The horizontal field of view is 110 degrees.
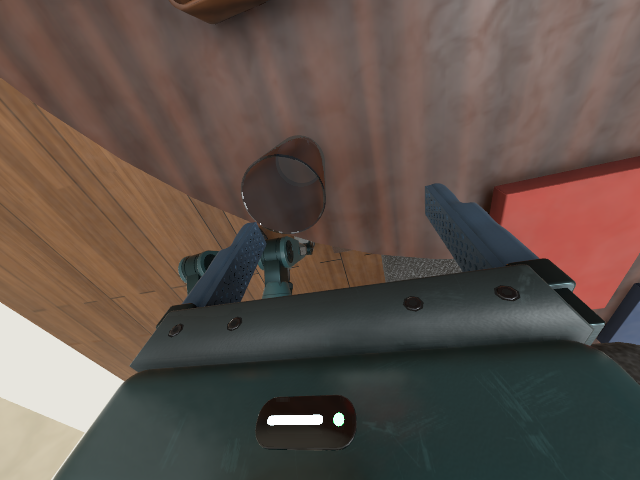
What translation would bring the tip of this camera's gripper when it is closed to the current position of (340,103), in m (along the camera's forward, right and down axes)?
(0.071, 0.009, -0.119)

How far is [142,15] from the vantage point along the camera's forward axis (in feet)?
0.637

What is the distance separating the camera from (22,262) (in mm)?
1462

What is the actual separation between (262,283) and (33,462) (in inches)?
190.35

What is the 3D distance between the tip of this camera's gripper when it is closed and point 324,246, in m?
1.092

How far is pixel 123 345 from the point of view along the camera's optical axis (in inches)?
78.42

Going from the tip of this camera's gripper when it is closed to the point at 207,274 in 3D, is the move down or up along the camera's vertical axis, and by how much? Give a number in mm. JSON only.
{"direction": "down", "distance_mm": 33}

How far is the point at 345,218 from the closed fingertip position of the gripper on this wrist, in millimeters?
146

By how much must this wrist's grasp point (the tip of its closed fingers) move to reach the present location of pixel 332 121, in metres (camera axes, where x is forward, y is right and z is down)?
(0.080, 0.001, -0.107)

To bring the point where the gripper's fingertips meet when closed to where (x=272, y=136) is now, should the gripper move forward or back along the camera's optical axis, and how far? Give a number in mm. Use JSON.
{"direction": "forward", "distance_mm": 92}

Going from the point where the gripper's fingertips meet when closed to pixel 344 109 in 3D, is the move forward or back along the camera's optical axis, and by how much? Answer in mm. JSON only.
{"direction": "forward", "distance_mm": 73}

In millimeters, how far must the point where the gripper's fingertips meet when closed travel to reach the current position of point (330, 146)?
128

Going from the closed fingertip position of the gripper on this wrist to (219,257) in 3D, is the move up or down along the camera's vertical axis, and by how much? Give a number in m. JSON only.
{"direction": "down", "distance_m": 0.025}

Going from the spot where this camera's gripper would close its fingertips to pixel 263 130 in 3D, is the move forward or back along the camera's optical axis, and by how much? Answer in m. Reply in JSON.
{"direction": "forward", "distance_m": 0.089}

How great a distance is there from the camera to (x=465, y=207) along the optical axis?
0.344ft

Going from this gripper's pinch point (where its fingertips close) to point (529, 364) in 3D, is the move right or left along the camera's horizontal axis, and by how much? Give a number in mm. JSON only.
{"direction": "right", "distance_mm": 25}

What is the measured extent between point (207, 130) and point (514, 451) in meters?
0.298

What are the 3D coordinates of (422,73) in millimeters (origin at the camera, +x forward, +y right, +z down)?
(205, 93, -151)

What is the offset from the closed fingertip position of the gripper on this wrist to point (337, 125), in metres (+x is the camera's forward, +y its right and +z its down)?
(0.082, 0.007, -0.104)

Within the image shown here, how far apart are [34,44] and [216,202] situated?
0.205 metres
